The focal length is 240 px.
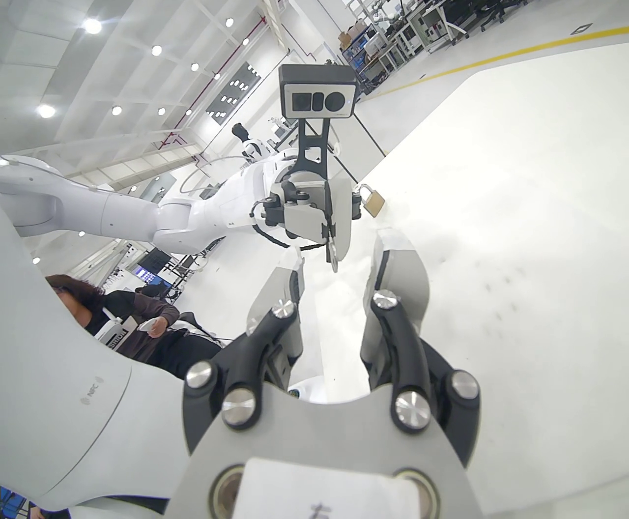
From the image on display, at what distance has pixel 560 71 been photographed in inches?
12.58

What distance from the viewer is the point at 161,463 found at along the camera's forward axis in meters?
0.30

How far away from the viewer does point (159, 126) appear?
560.7 centimetres

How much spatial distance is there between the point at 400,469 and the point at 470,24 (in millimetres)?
5655

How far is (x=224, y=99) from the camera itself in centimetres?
577.1

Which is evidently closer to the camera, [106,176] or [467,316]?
[467,316]

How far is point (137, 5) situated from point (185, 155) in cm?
334.4

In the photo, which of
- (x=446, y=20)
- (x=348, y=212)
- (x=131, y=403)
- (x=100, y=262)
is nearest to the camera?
(x=348, y=212)

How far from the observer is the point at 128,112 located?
4443 mm

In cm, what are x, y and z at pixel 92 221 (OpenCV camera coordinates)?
(-43.5, -4.3, 42.1)

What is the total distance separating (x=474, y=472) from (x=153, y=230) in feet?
1.91

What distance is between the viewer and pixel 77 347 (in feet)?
1.04

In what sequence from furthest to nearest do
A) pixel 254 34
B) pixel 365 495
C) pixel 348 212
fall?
pixel 254 34 → pixel 348 212 → pixel 365 495

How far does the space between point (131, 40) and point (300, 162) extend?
202.71 inches

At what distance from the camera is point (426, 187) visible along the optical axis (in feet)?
1.30

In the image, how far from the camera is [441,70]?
3.40 meters

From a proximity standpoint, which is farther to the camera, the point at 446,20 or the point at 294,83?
the point at 446,20

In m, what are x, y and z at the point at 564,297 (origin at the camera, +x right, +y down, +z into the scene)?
(0.188, 0.041, 0.165)

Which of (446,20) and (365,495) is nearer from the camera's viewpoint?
(365,495)

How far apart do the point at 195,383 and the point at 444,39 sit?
5.98 m

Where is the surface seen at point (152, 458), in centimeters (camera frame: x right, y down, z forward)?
(-23.9, 31.1, 30.0)

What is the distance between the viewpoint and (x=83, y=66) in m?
2.90

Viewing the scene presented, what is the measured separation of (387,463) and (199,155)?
7046 millimetres
